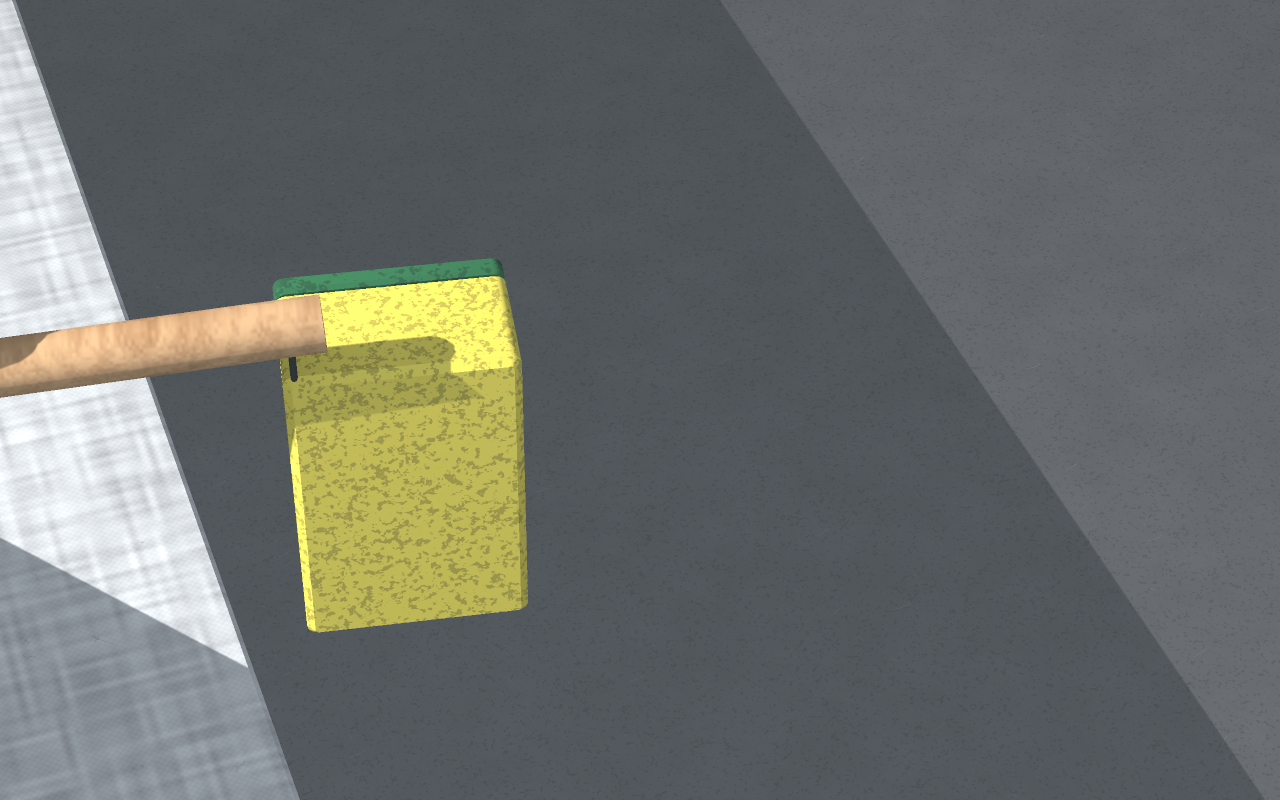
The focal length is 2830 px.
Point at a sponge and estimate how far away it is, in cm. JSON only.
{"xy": [408, 447], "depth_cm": 68.1}
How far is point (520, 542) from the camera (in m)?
0.709
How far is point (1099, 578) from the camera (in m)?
2.169
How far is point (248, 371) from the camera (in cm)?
234.5
